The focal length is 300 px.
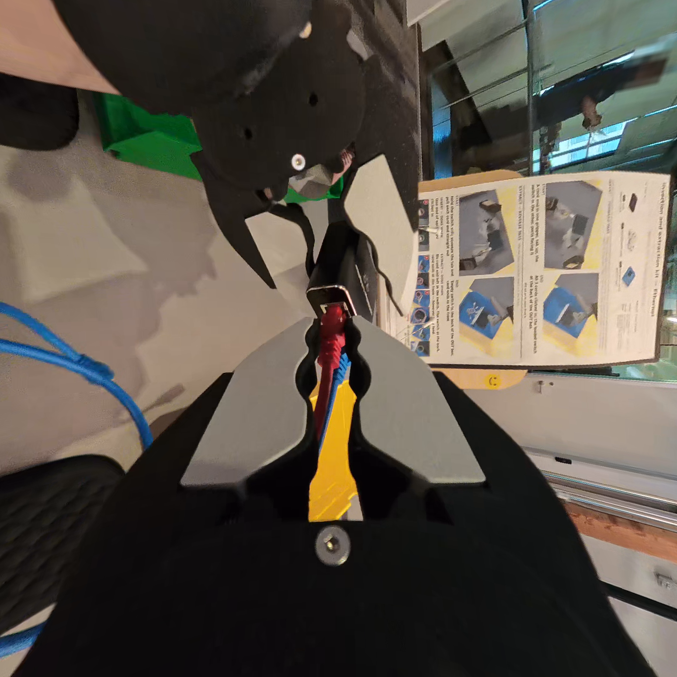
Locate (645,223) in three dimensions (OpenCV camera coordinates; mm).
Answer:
(464, -174, 452)

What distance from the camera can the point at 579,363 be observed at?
456 mm

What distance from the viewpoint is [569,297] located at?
450mm

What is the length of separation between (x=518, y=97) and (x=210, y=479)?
18.136 feet

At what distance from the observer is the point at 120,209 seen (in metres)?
0.321

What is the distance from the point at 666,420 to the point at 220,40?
14.609ft

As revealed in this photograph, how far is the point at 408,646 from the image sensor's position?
0.040 metres

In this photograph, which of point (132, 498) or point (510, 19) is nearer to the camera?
point (132, 498)

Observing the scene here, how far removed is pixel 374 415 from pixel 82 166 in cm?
39.2

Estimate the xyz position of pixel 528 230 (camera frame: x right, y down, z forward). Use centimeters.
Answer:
(28.6, -16.2, 44.8)

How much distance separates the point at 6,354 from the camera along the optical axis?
0.256 metres

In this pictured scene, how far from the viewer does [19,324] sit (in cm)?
26.2

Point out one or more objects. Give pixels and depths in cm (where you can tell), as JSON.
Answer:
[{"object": "blue cable", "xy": [98, 371]}, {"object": "switch", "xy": [334, 275], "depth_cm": 14.2}, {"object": "clipboard", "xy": [558, 271], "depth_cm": 44.8}, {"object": "green bin", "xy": [148, 145], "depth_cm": 28.0}]

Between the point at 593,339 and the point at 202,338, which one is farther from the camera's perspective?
the point at 593,339

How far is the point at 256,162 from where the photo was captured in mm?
130

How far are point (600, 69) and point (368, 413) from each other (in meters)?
5.295

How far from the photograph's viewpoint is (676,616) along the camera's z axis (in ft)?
4.052

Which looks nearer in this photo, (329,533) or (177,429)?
(329,533)
